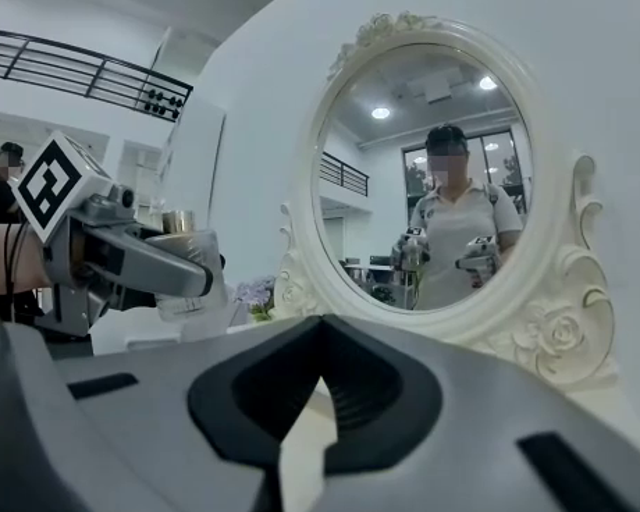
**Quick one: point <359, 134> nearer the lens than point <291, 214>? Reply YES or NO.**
YES

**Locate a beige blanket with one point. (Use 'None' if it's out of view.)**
None

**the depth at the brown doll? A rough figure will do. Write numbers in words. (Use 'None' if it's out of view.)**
None

